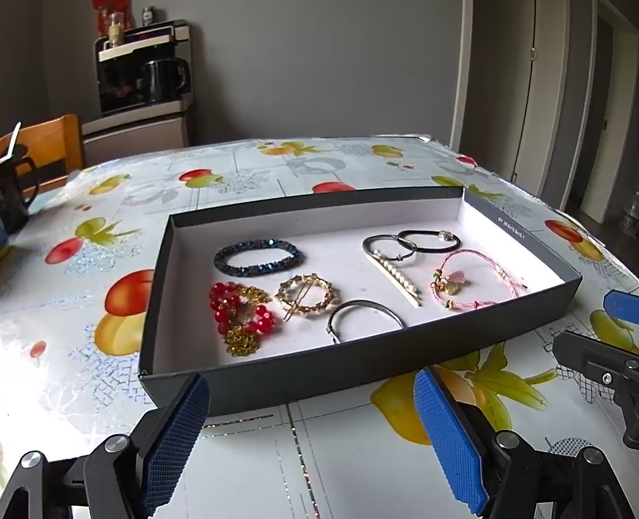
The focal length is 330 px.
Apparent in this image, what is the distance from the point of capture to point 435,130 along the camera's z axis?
1.577m

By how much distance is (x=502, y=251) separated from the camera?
0.926 ft

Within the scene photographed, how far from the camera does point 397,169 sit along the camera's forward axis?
0.487m

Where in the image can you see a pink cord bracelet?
(473, 280)

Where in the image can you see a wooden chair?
[46,147]

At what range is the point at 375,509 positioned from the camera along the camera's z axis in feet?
0.370

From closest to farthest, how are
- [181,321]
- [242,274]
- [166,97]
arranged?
1. [181,321]
2. [242,274]
3. [166,97]

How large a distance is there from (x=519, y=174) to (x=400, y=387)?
8.317 feet

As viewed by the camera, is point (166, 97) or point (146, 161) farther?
point (166, 97)

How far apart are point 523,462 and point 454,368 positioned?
12.9cm

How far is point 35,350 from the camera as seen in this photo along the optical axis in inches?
6.90

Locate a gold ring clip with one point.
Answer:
[306, 295]

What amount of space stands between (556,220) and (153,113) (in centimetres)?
111.9

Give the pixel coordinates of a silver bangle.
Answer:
(364,319)

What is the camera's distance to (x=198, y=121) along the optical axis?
1277 mm

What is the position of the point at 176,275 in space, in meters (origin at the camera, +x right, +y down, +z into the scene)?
(-0.110, 0.011, 0.238)

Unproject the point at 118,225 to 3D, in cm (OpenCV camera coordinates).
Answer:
(-23.7, -4.6, 33.8)

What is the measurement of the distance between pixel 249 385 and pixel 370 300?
0.360ft

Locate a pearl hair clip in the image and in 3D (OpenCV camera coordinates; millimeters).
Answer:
[396, 277], at (59, 14, 248)

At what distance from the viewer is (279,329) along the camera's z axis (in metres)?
0.205

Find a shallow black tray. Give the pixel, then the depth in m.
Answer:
[313,374], 0.151 m

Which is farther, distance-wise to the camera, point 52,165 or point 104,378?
point 52,165

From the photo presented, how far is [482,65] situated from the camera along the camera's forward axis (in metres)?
1.685
